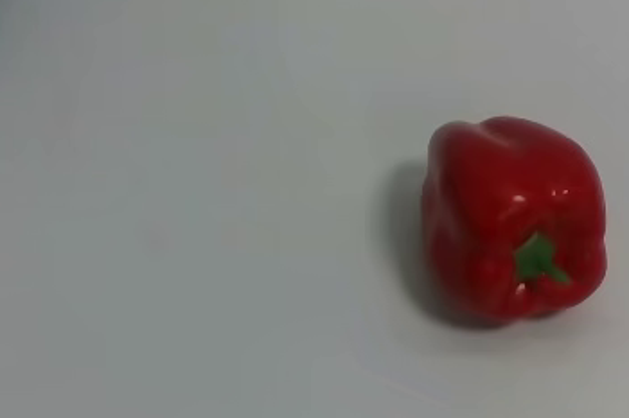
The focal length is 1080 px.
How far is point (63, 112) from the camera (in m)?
0.536
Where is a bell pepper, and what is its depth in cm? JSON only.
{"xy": [513, 221], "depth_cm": 42.0}
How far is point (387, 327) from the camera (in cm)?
45.6
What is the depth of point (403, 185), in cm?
50.7
